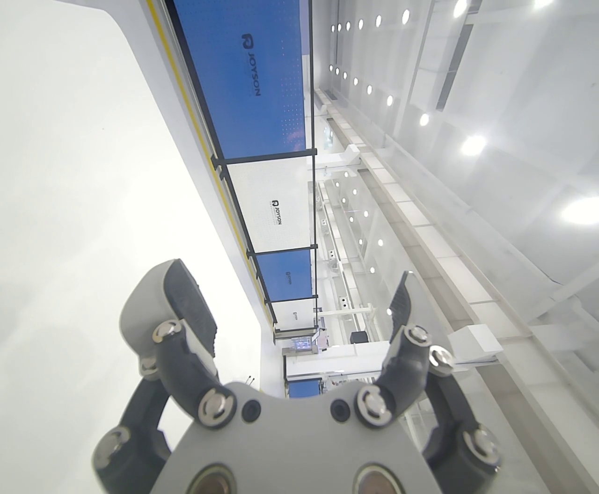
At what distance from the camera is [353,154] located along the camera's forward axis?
532.8 cm

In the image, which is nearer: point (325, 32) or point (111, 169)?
point (111, 169)

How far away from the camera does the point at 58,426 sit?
0.550 feet

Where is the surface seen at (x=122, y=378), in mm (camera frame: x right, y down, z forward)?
(-187, 144, 232)

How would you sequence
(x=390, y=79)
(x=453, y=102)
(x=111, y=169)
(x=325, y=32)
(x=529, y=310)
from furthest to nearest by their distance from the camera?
(x=325, y=32) > (x=390, y=79) > (x=453, y=102) > (x=529, y=310) > (x=111, y=169)

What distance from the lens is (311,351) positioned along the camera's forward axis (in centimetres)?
384.3

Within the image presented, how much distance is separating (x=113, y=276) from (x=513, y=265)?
3.933 m

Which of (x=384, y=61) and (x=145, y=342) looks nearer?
(x=145, y=342)

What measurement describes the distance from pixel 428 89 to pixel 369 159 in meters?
1.703

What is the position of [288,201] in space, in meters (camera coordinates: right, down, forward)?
(-0.021, -0.411, 1.827)

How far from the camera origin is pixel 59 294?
172 mm

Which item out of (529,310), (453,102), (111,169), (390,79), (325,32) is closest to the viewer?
(111,169)

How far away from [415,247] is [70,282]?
4.658 metres

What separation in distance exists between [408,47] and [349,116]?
241.1 centimetres

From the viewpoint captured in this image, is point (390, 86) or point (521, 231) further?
point (390, 86)

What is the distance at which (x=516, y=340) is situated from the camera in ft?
8.391

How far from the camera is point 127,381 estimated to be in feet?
0.783

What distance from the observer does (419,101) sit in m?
3.823

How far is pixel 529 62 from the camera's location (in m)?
2.284

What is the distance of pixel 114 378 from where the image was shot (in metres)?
0.221

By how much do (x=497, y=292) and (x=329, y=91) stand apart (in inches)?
298.52

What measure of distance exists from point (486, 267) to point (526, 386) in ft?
4.788

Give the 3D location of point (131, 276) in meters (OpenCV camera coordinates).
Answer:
(-0.192, 0.034, 0.252)
